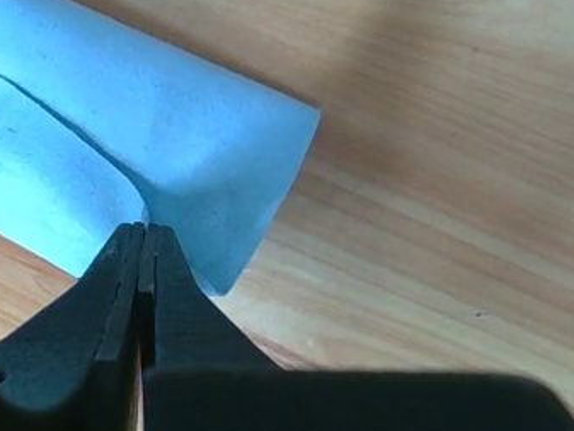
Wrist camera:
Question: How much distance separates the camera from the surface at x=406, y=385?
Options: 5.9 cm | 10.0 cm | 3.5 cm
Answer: 3.5 cm

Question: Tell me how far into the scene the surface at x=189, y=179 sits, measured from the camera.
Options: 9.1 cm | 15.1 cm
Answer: 15.1 cm

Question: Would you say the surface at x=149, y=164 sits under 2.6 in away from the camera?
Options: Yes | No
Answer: No

